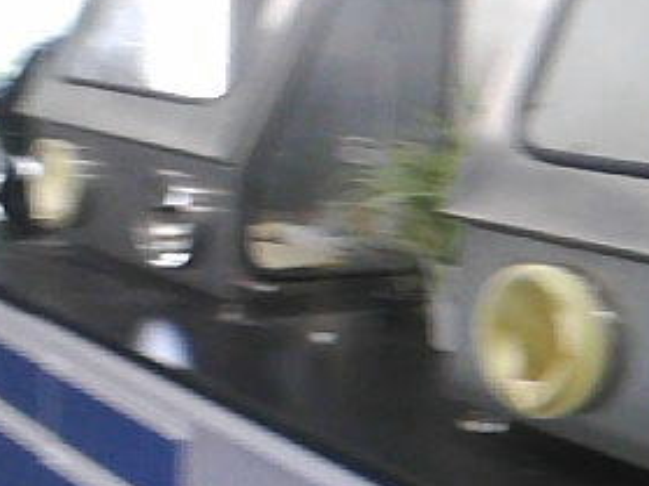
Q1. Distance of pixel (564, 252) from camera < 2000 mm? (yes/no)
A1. Yes.

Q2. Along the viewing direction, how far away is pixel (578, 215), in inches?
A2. About 41.4 in from the camera.

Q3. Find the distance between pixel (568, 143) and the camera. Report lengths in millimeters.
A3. The camera is 1212 mm from pixel (568, 143).

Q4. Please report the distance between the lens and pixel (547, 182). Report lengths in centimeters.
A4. Somewhere near 108.7 cm.

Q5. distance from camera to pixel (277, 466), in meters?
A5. Estimated at 1.314 m.

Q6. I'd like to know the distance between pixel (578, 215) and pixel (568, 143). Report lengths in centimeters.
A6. Close to 18.2 cm.

